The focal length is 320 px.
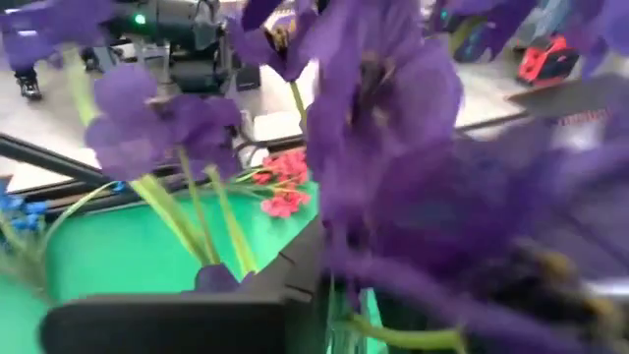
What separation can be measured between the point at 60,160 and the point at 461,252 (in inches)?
19.24

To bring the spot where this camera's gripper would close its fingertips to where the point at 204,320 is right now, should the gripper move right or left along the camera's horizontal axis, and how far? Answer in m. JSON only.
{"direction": "left", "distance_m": 0.022}

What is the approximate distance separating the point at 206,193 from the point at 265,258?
172 mm

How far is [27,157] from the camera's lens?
1.251 ft

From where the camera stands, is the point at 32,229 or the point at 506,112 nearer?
the point at 32,229

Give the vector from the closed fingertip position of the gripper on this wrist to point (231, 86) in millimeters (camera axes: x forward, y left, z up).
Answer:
(358, 131, 151)

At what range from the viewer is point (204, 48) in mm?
411

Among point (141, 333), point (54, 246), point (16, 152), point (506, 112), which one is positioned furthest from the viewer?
point (506, 112)

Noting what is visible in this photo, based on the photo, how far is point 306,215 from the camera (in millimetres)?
507

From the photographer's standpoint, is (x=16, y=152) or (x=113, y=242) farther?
(x=113, y=242)

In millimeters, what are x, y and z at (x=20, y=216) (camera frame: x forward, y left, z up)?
(414, 385, -53)

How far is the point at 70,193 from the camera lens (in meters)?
0.47

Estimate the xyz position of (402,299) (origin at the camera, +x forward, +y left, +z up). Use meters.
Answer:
(0.075, -0.021, -0.029)

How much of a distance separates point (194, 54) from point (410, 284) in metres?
0.45

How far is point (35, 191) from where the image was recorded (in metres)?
0.45

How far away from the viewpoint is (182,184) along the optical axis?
0.52 m

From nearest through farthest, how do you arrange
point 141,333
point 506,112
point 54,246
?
point 141,333
point 54,246
point 506,112

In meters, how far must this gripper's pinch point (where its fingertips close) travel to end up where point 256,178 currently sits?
0.45

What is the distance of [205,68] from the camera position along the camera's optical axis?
1.424 ft

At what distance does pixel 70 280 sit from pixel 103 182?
0.445 feet

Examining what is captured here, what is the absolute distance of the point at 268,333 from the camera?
0.04m

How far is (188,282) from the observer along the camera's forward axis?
1.356 feet

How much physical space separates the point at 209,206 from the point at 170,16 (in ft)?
0.91

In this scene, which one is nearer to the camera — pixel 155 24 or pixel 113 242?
pixel 155 24

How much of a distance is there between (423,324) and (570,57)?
11.288ft

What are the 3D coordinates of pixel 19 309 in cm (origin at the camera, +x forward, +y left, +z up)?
(38.0, 35.3, -15.9)

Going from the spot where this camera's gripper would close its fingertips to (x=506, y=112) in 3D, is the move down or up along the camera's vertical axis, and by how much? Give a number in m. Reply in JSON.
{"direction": "up", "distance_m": 0.492}
